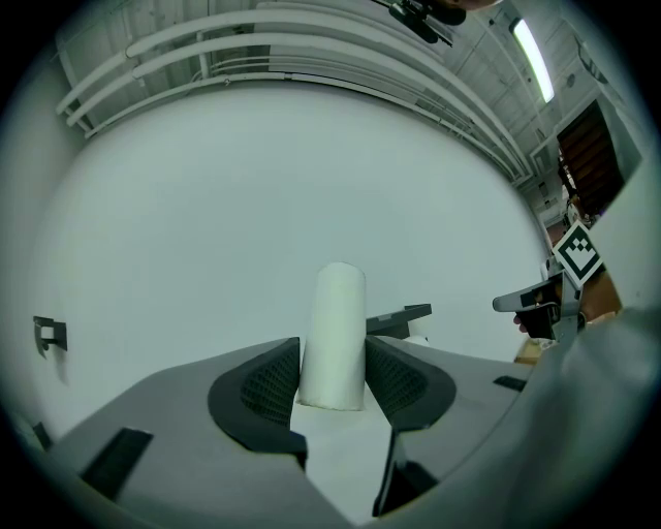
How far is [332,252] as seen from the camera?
37.9 cm

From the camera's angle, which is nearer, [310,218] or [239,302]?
[239,302]

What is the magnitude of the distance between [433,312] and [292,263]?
41.5 centimetres

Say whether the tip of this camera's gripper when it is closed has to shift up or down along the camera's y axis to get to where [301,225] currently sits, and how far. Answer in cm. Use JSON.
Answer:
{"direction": "up", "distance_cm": 14.6}

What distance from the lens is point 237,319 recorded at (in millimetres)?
283

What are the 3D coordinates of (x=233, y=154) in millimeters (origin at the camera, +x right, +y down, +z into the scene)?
(-330, -365, 411)

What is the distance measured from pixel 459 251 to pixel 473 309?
0.229m

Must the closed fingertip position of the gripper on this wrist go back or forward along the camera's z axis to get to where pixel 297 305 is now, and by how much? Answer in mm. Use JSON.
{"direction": "forward", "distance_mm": 212}

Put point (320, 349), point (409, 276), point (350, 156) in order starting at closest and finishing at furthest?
point (320, 349)
point (409, 276)
point (350, 156)

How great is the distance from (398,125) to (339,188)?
0.873 m

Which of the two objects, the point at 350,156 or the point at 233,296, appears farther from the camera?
the point at 350,156

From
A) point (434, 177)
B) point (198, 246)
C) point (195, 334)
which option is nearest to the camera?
point (195, 334)

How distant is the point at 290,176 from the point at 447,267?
59.7 centimetres

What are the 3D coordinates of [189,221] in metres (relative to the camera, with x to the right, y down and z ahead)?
(-0.371, -0.106, 0.315)

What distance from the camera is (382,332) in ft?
1.091

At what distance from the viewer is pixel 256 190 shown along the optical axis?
0.386 meters

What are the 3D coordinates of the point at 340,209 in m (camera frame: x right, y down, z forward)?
(0.024, -0.151, 0.427)

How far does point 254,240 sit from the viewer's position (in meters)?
0.343

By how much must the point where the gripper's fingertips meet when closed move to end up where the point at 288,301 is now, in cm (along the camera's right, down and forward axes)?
(-10.0, 3.0, 21.0)

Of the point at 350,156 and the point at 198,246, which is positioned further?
the point at 350,156

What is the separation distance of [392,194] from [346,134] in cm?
37.2

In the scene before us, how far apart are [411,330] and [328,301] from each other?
0.368 metres

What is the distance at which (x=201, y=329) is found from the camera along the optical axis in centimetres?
25.7

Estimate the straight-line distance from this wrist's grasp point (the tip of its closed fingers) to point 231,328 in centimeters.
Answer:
28.3

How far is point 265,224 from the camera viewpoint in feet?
1.187

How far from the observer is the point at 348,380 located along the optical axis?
0.256ft

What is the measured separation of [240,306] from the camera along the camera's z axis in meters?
0.293
